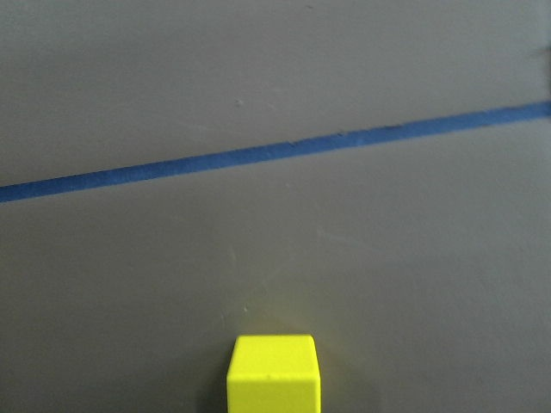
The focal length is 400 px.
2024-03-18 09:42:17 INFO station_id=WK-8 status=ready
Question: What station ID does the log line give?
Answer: WK-8

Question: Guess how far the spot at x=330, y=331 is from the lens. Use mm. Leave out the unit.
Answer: 263

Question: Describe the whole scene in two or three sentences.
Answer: A plain grey surface with a few small marks fills most of the view. A blue strip crosses it at a slight slant, rising towards the right. A bright yellow block is partly in view at the bottom edge.

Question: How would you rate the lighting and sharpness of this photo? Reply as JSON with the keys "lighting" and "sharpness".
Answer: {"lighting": "dim", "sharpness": "slightly soft"}

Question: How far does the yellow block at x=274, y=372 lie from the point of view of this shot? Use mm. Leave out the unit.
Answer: 217

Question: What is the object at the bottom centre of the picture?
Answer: It is a bright yellow block with a smooth surface.

